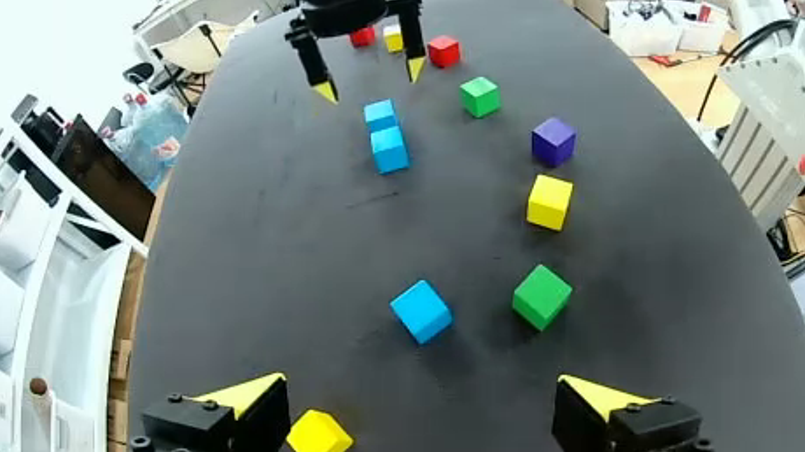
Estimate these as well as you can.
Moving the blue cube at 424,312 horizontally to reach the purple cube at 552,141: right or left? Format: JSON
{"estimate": "right"}
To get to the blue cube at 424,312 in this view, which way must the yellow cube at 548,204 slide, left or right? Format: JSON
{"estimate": "left"}
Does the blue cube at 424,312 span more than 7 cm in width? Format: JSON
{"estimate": false}
